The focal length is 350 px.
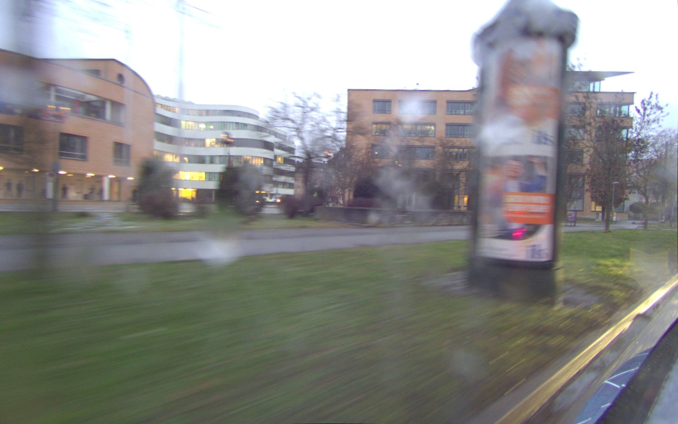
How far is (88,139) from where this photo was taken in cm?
3588

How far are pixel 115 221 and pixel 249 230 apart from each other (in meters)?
5.56

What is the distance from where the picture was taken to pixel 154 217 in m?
14.8

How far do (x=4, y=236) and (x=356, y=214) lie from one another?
13.0 metres

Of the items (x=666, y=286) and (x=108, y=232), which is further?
(x=108, y=232)

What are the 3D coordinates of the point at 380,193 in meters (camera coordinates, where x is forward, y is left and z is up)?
(26.81, -3.49, 1.05)

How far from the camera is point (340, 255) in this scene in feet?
25.7

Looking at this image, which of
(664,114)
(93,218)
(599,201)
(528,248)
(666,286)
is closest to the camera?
(666,286)

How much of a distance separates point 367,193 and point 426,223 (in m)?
7.48

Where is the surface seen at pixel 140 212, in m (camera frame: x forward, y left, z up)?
(16.22, 8.99, -0.22)

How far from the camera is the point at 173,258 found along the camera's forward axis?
6597 mm

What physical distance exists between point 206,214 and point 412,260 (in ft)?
38.3

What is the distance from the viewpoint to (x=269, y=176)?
2007cm

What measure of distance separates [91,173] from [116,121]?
7.92 m

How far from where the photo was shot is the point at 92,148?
119 ft

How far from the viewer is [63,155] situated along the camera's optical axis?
4178 centimetres

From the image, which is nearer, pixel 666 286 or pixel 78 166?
pixel 666 286

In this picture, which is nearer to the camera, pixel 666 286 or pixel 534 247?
pixel 666 286

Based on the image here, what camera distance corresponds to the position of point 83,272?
468 centimetres

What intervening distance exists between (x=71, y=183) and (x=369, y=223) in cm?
3606

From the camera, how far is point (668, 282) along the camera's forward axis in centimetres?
706

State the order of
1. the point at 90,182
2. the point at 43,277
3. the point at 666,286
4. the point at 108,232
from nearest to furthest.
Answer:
1. the point at 43,277
2. the point at 666,286
3. the point at 108,232
4. the point at 90,182

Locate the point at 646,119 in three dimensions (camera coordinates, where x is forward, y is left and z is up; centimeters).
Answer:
(1979, -1761, 481)
